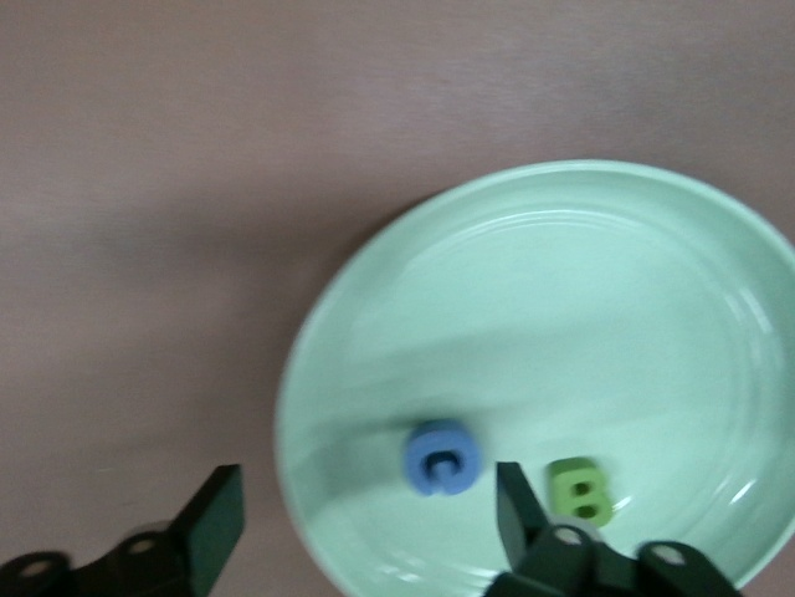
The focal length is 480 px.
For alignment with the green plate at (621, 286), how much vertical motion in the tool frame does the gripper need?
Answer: Moving 6.3 cm up aligns it.
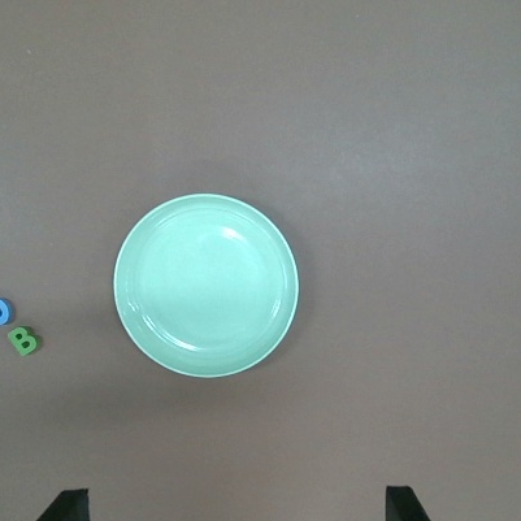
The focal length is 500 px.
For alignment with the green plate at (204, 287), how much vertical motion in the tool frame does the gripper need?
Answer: Moving 4.2 cm up aligns it.
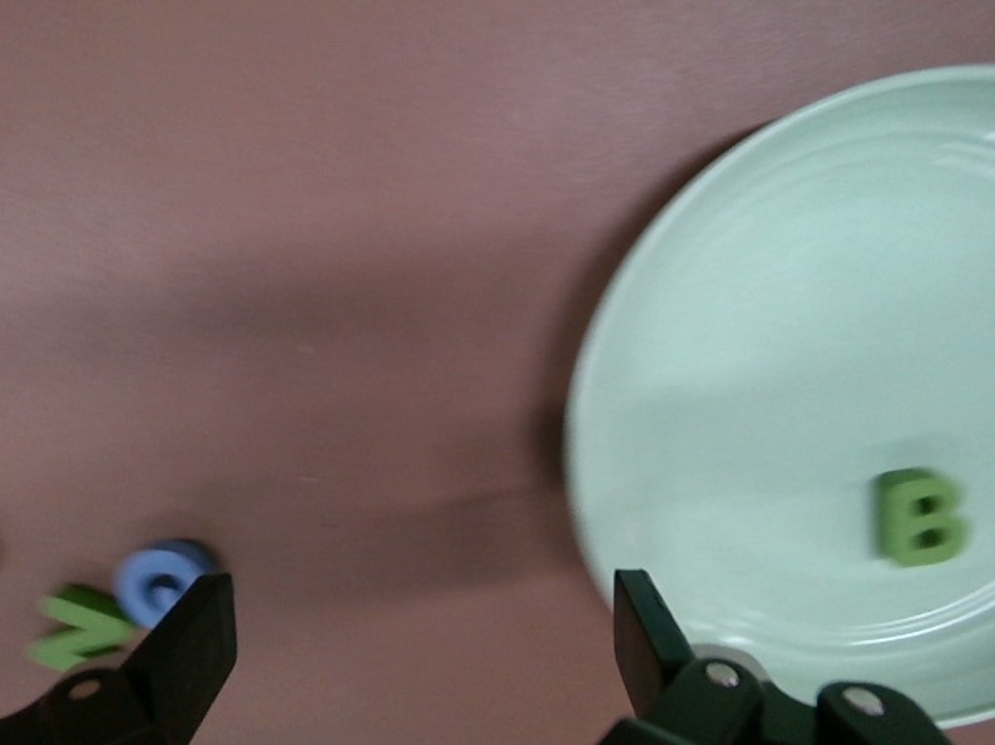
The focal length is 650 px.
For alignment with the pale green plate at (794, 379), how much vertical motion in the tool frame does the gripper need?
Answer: Moving 4.5 cm up aligns it.
